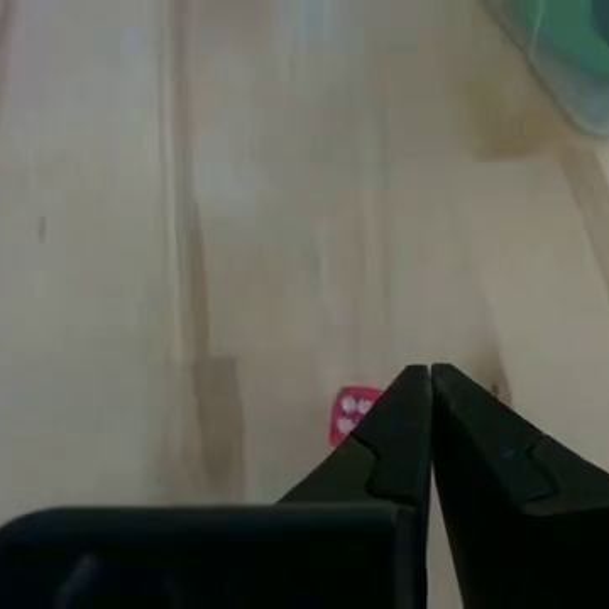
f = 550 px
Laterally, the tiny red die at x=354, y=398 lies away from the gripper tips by 2 cm to the left.
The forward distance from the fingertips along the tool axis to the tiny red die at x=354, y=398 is 2 cm.
